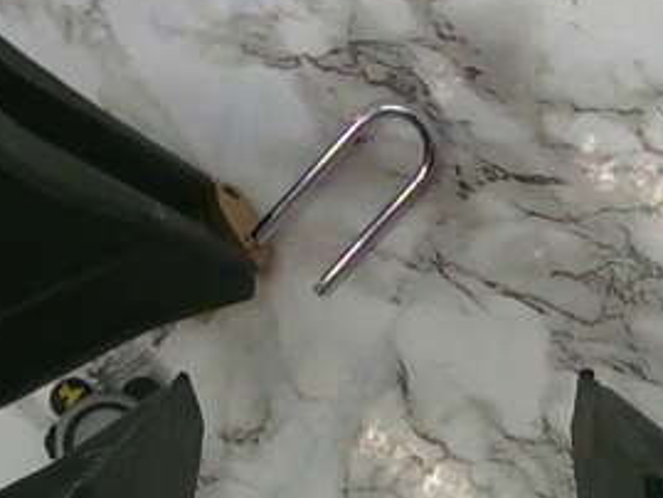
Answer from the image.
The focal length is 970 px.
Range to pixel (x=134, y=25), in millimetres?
Roughly 302 mm

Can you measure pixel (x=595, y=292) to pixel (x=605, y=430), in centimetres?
Roughly 9.6 cm

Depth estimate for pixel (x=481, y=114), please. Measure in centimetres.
Roughly 23.7 cm

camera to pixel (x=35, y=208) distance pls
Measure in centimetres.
Roughly 20.1 cm

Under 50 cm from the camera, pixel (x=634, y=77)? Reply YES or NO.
YES

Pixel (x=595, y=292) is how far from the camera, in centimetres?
Roughly 21.6 cm

